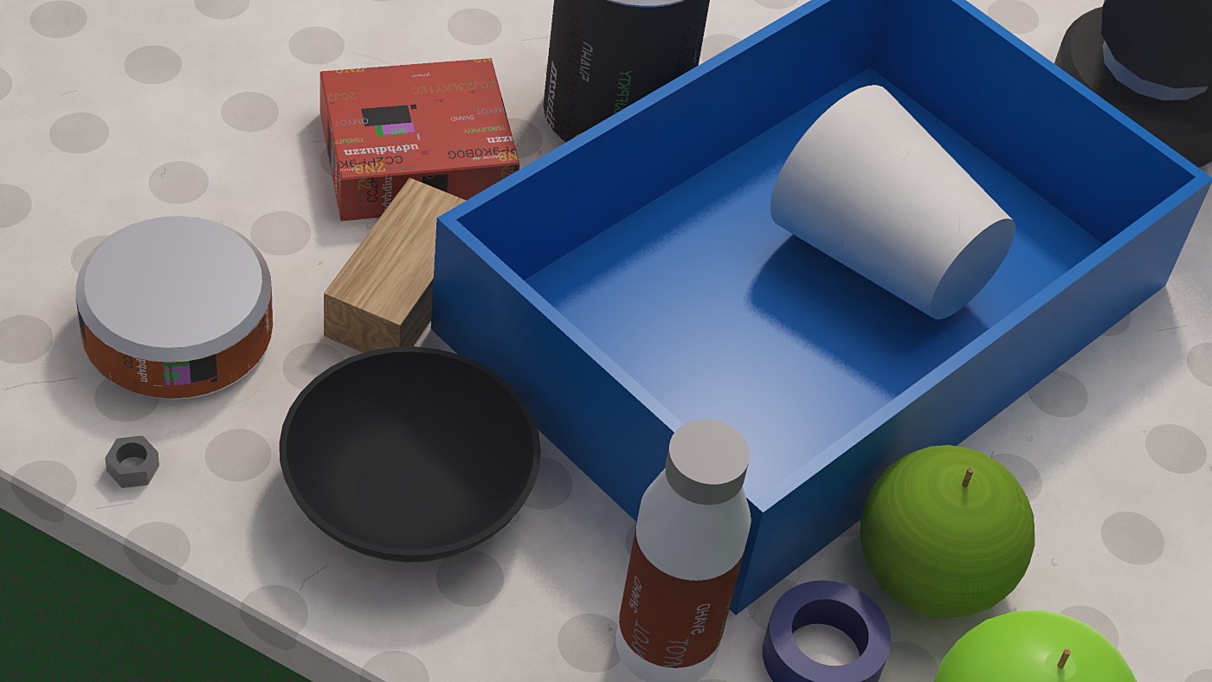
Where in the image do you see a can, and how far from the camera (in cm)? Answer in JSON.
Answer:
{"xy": [175, 307], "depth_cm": 93.9}

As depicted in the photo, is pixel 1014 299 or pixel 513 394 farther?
pixel 1014 299

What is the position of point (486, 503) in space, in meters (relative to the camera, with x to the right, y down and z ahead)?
(-0.051, 0.069, 0.922)

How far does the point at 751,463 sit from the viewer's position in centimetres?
95.6

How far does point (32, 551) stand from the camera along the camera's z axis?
70.78 inches

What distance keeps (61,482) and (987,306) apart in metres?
0.436

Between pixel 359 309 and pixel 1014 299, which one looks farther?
pixel 1014 299

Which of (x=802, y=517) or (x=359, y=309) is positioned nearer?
(x=802, y=517)

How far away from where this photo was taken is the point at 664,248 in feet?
3.390

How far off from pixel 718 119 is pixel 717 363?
0.429 ft

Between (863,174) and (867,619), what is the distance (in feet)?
0.691

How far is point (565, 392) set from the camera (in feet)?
3.030

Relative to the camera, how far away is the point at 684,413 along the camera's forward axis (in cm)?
97.0

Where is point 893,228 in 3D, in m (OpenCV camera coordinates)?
(0.130, -0.051, 0.973)

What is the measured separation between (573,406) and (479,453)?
4.9cm

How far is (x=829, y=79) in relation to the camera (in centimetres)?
110.6

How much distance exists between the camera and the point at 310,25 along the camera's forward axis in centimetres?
111.4

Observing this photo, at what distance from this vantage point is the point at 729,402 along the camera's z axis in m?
0.977
